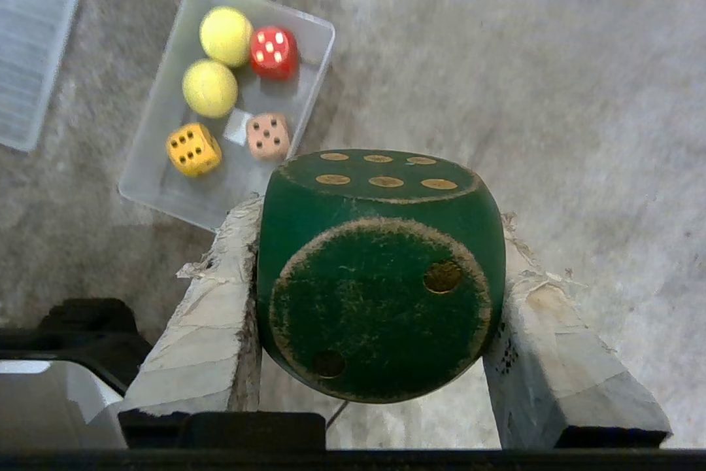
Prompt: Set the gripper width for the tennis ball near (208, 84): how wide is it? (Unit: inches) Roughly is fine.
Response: Around 3in across.

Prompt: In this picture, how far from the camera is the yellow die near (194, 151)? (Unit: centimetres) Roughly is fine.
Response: Approximately 51cm.

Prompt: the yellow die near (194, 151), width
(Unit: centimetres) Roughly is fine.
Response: Best guess: 6cm.

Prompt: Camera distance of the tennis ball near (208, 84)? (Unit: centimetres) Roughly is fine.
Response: Close to 50cm.

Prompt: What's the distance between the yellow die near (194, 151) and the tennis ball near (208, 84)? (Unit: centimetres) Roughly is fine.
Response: Around 8cm, point to point.

